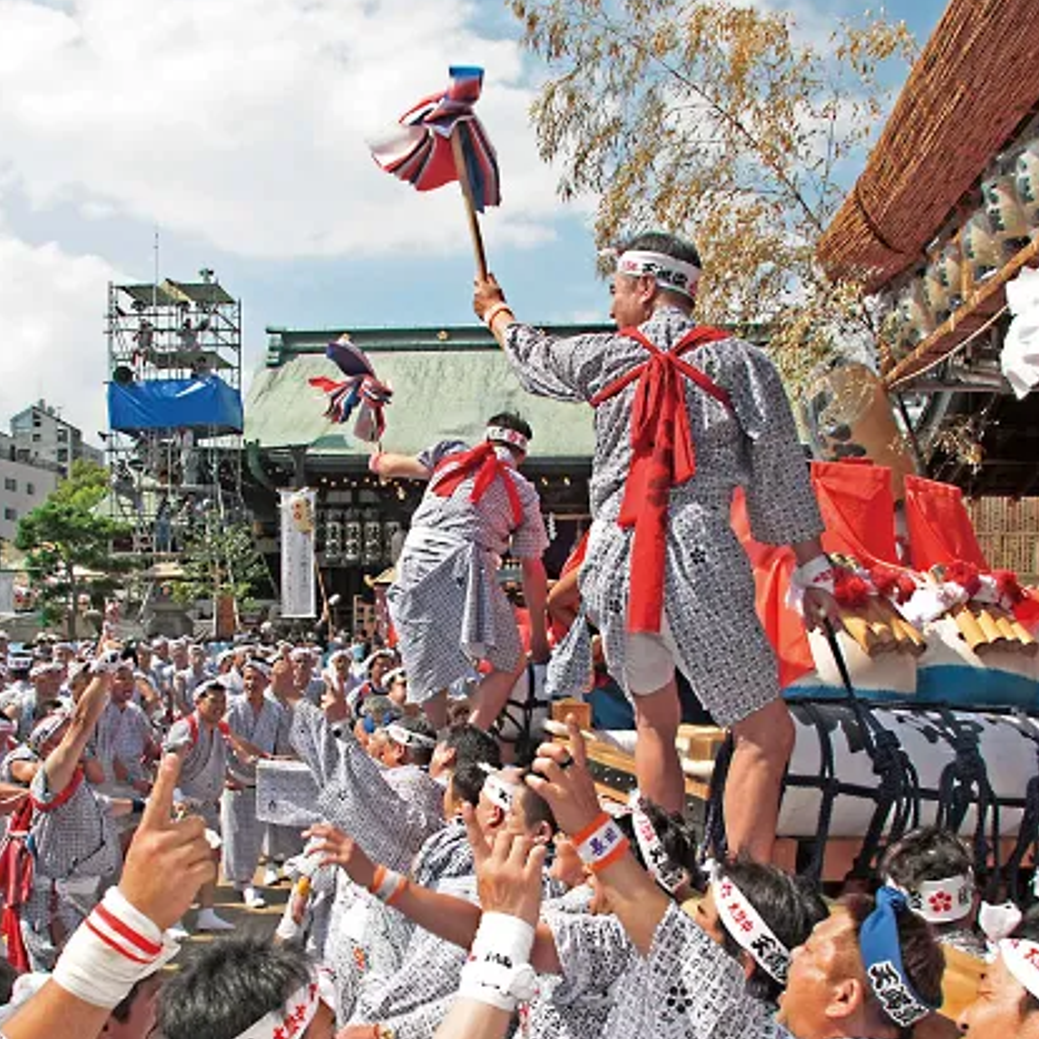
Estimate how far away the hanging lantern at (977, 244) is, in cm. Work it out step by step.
Opposite edges: (971, 211), (993, 273)
Actual size ≈ 34.9 cm
Apparent size = sqrt((993 - 971)^2 + (273 - 211)^2) = 66 px
Focal length ≈ 1280 px
Distance = focal length * actual size / apparent size = 1280 * 34.9 / 66 = 676.8 cm
